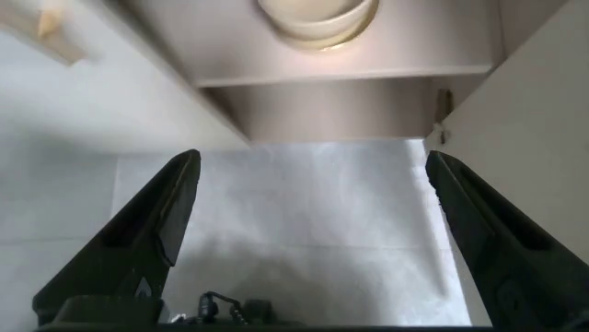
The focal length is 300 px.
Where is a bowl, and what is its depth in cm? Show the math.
Location: (309, 19)
Endpoints: (271, 20), (365, 20)
Apparent size = 365 - 271 = 94 px
Physical size ~ 11.4 cm
Distance = focal length * physical size / apparent size = 300 * 11.4 / 94 = 36.4 cm
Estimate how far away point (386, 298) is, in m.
0.701
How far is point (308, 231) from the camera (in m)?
0.752
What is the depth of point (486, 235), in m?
0.088
